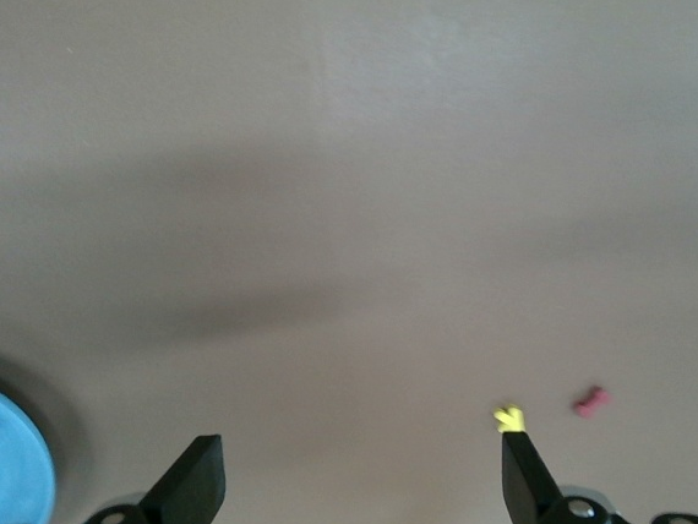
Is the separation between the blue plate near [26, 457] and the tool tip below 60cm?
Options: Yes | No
Yes
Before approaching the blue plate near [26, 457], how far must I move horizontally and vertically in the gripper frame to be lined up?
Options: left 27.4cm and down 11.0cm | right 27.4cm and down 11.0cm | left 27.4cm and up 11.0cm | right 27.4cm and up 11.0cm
left 27.4cm and down 11.0cm
